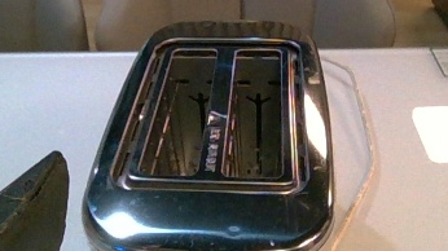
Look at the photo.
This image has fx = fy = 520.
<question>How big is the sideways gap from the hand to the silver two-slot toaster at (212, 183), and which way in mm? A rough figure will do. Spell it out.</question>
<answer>Left twenty-three millimetres.</answer>
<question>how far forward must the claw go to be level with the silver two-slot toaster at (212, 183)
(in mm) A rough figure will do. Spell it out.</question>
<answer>One hundred fifty-three millimetres.</answer>
